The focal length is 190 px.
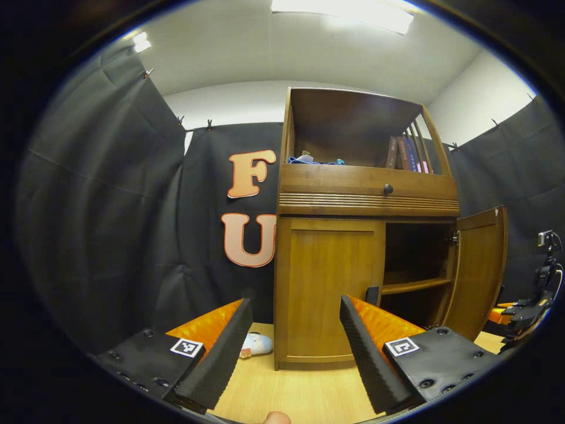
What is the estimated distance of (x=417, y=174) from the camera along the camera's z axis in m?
0.44

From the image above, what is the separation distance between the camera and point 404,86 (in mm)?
1563

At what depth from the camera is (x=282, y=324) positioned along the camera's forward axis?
0.42 metres

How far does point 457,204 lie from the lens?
398 mm

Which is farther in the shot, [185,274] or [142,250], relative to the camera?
[185,274]

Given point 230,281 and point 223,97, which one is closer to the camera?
point 230,281

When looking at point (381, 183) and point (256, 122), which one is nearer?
point (381, 183)

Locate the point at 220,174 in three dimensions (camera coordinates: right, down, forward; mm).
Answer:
(-373, -256, 1061)

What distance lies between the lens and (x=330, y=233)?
44.5 cm

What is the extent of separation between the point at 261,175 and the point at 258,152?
0.599 feet

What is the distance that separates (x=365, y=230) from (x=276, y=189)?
0.63 m

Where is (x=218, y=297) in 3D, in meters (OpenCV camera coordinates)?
(-0.386, 0.561, 0.955)

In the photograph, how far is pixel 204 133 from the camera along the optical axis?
117.1 centimetres

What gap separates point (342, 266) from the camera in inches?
16.89

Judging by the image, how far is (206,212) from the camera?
1040mm

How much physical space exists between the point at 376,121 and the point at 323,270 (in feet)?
2.67

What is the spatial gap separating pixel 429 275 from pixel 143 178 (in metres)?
1.32
